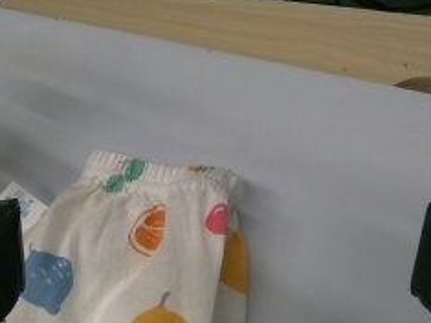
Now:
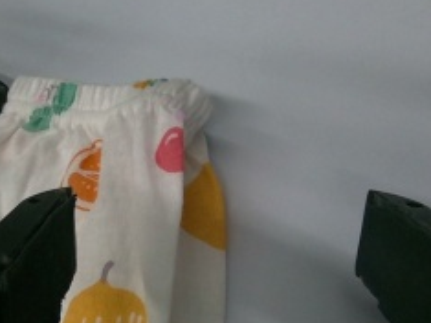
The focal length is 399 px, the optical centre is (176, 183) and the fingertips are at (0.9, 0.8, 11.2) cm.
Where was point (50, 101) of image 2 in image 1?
[123, 171]
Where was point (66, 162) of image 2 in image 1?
[134, 218]
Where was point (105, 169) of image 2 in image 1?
[168, 227]
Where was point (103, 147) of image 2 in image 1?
[166, 211]
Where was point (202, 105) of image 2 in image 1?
[238, 188]
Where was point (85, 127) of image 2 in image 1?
[149, 194]
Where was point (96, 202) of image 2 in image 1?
[158, 249]
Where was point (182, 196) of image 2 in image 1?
[223, 252]
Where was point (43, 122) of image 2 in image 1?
[116, 186]
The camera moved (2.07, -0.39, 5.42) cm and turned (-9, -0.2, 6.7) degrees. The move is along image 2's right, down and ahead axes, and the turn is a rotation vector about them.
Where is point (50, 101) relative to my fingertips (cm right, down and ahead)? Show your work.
Match in image 1: (123, 171)
Lens distortion: small
With the camera's turn undone = (123, 171) rotated by (9, 0.2, -6.7) degrees = (119, 114)
Parallax in x = 119 - 50 = 69 px
Pixels from centre = 119 - 176 = -57 px
Depth = (focal length * move right - pixels from centre * move ahead) / parallax = (399 * 2.07 - (-57) * 5.42) / 69 = (825.93 - (-308.94)) / 69 = 1134.87 / 69 = 16.4 cm
Right of the camera = (x - centre x) * depth / focal length = (50 - 176) * 16.4 / 399 = -5.2 cm
Down from the camera = (y - centre y) * depth / focal length = (101 - 183) * 16.4 / 399 = -3.4 cm
Offset = (right, down, depth) - fingertips = (-5.2, -3.4, 16.4) - (0.9, 0.8, 11.2) = (-6.1, -4.2, 5.2) cm
Would closing now pinch that exact spot? no
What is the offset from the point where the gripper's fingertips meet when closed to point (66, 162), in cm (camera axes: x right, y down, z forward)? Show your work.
Match in image 1: (134, 218)
Lens distortion: small
With the camera's turn undone = (134, 218) rotated by (9, 0.2, -6.7) degrees = (136, 160)
Parallax in x = 136 - 66 = 70 px
Pixels from centre = 136 - 176 = -40 px
Depth = (focal length * move right - pixels from centre * move ahead) / parallax = (399 * 2.07 - (-40) * 5.42) / 70 = (825.93 - (-216.8)) / 70 = 1042.73 / 70 = 14.9 cm
Right of the camera = (x - centre x) * depth / focal length = (66 - 176) * 14.9 / 399 = -4.1 cm
Down from the camera = (y - centre y) * depth / focal length = (162 - 183) * 14.9 / 399 = -0.8 cm
Offset = (right, down, depth) - fingertips = (-4.1, -0.8, 14.9) - (0.9, 0.8, 11.2) = (-5.0, -1.6, 3.7) cm
Would closing now pinch that exact spot? no
